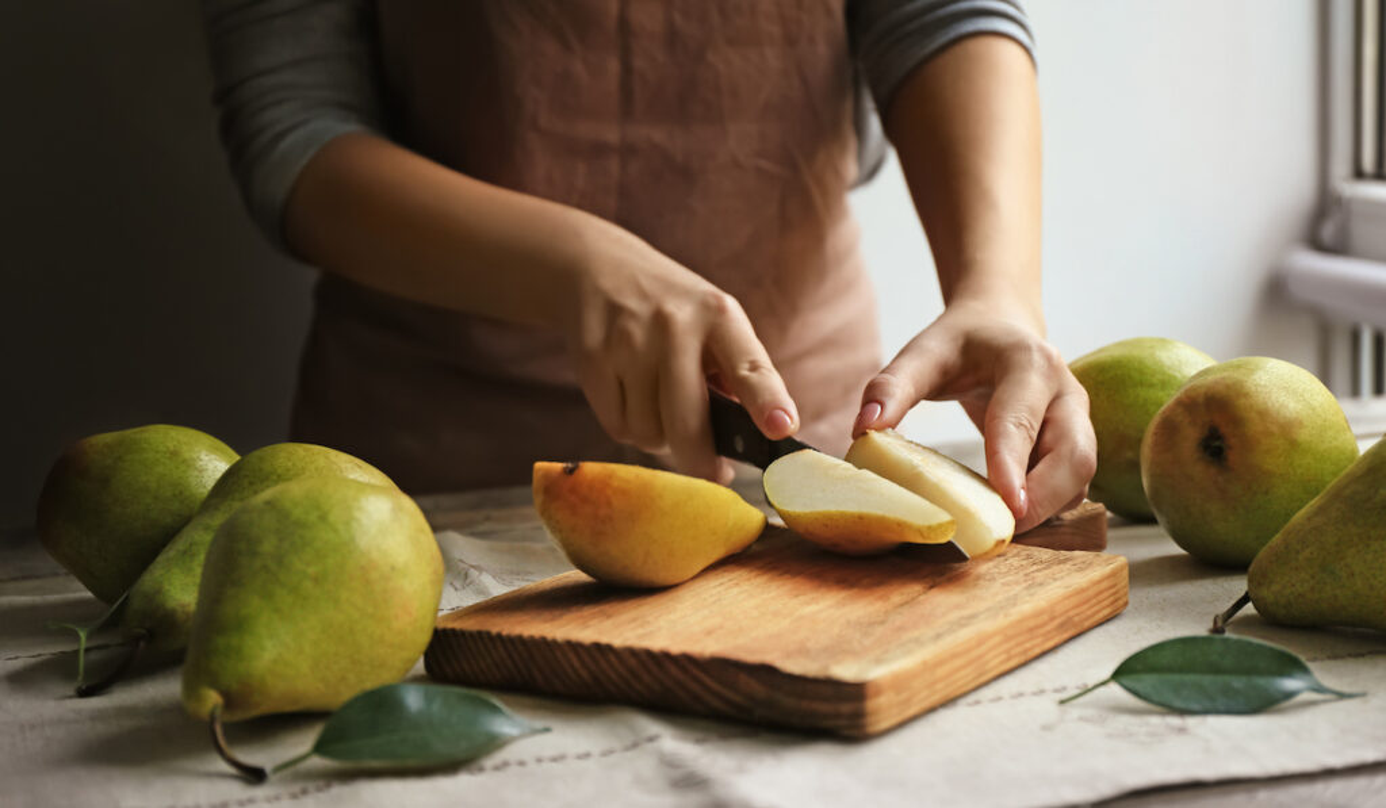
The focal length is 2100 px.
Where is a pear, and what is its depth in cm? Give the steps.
Location: (191, 543)
Opposite edges: (77, 685), (325, 447)
Size in the image = sqrt((325 - 77)**2 + (685 - 447)**2) = 344 px
Real size ~ 12.7 cm
Depth = focal length * real size / size in the image = 2100 * 12.7 / 344 = 77.5 cm
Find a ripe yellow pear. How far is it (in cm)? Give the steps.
Location: (310, 598)
Opposite edges: (183, 701), (421, 513)
Size in the image = sqrt((421 - 183)**2 + (701 - 513)**2) = 303 px
Real size ~ 9.9 cm
Depth = focal length * real size / size in the image = 2100 * 9.9 / 303 = 68.6 cm
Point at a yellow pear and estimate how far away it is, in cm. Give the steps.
Location: (642, 521)
Opposite edges: (533, 505), (755, 537)
Size in the image = sqrt((755 - 533)**2 + (537 - 505)**2) = 224 px
Real size ~ 8.2 cm
Depth = focal length * real size / size in the image = 2100 * 8.2 / 224 = 76.9 cm
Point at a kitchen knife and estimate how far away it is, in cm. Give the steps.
Location: (768, 451)
Opposite edges: (709, 412), (968, 559)
Size in the image = sqrt((968 - 709)**2 + (559 - 412)**2) = 298 px
Real size ~ 13.2 cm
Depth = focal length * real size / size in the image = 2100 * 13.2 / 298 = 93.0 cm
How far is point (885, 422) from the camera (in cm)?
88.5
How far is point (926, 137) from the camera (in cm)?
114.5
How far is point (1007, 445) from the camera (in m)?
0.87
